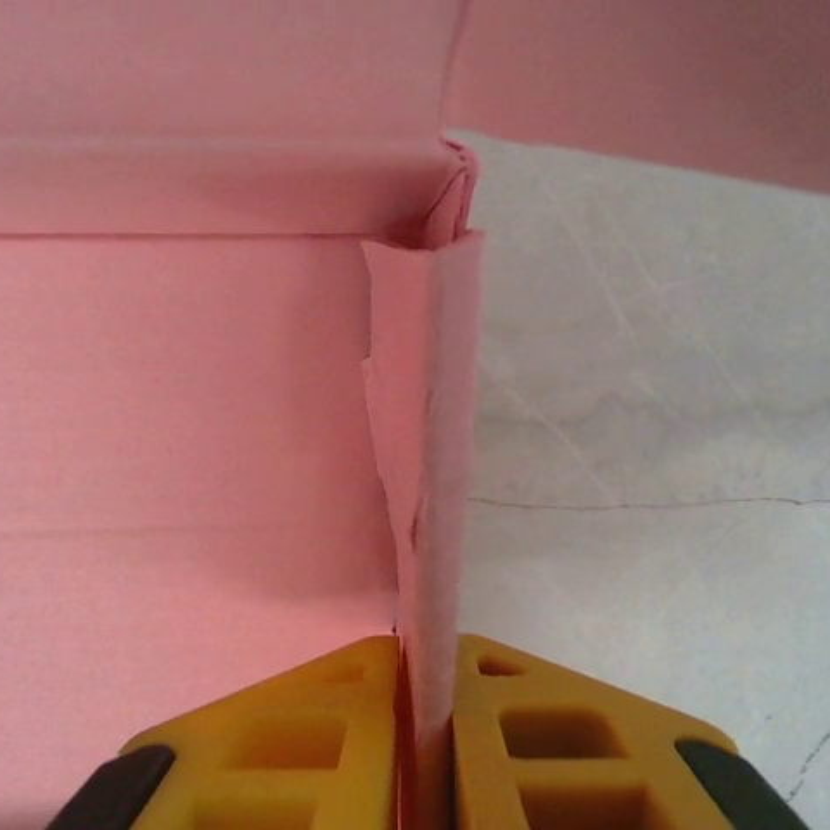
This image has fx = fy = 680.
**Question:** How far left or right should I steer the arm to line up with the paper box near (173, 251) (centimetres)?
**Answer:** left: 3.3 centimetres

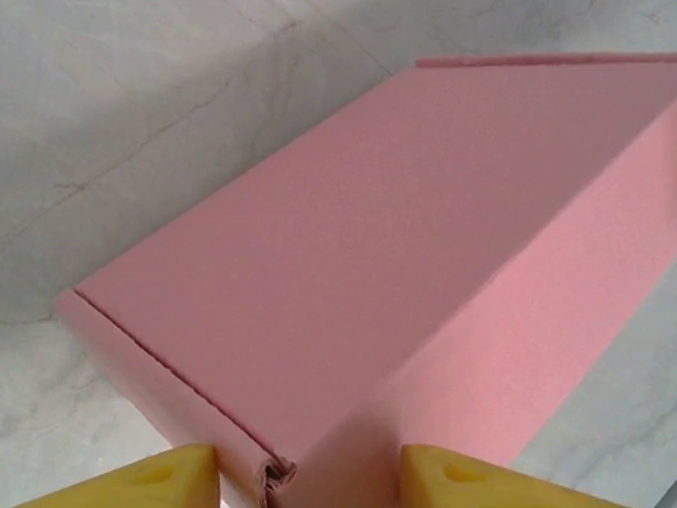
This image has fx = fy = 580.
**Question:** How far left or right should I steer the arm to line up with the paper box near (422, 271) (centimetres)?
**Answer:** right: 2.2 centimetres

